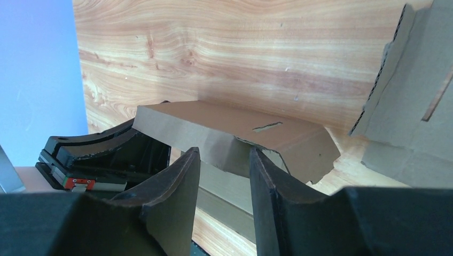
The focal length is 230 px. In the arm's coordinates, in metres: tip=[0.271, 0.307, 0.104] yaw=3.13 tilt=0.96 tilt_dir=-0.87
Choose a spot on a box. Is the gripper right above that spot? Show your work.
Box: pixel (219, 128)
Where the gripper would land: (217, 153)
Error right in the picture ~ -0.010 m
Error up in the picture ~ 0.013 m
Picture right, in the arm's axes = (cos(yaw), sin(yaw)) = (cos(3.13), sin(3.13)) = (-1.000, 0.012)
Picture up, in the arm's axes = (-sin(yaw), cos(yaw)) = (-0.012, -1.000)
Move = error right * picture right + error up * picture up = -0.010 * (-1.000, 0.012) + 0.013 * (-0.012, -1.000) = (0.010, -0.013) m
Target = tip + move = (0.271, 0.307) + (0.010, -0.013) = (0.281, 0.294) m
Length of the move = sqrt(0.010**2 + (-0.013)**2) = 0.016 m
Lined up (within 0.02 m)? 0.016 < 0.02, so yes
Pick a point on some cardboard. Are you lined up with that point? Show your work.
Cardboard: pixel (405, 122)
Where the gripper would land: (217, 153)
Error right in the picture ~ 0.087 m
Error up in the picture ~ 0.018 m
Picture right, in the arm's axes = (cos(yaw), sin(yaw)) = (cos(3.13), sin(3.13)) = (-1.000, 0.012)
Picture up, in the arm's axes = (-sin(yaw), cos(yaw)) = (-0.012, -1.000)
Move = error right * picture right + error up * picture up = 0.087 * (-1.000, 0.012) + 0.018 * (-0.012, -1.000) = (-0.087, -0.017) m
Target = tip + move = (0.271, 0.307) + (-0.087, -0.017) = (0.184, 0.290) m
Length of the move = sqrt((-0.087)**2 + (-0.017)**2) = 0.089 m
Lined up (within 0.02 m)? 0.089 >= 0.02, so no
